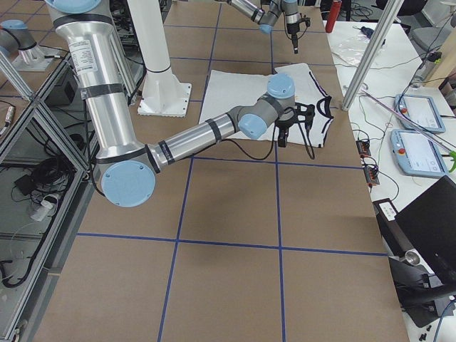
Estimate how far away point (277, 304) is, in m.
0.896
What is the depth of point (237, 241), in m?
1.020
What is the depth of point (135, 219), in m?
1.075
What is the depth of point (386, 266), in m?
0.967
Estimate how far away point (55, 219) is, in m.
1.849
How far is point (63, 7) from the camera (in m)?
0.497
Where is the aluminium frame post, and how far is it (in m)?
(392, 11), 1.012 m
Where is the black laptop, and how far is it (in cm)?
(427, 222), 87.8 cm
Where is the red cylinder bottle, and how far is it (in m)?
(335, 11), 1.975 m
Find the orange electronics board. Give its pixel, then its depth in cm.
(364, 149), 138.0 cm
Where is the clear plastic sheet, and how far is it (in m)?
(351, 51), 1.958 m
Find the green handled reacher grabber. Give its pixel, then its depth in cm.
(453, 153), 128.9 cm
